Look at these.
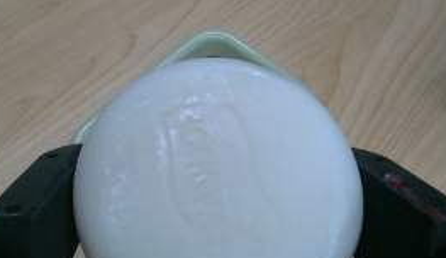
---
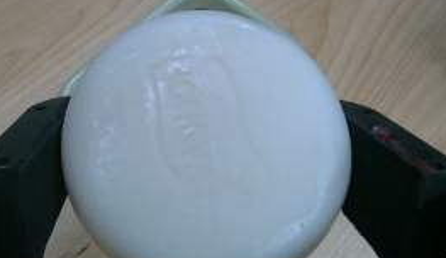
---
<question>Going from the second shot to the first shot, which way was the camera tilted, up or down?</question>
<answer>Up.</answer>
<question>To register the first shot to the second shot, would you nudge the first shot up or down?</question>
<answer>Up.</answer>
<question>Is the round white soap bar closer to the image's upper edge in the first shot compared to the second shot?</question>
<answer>No.</answer>
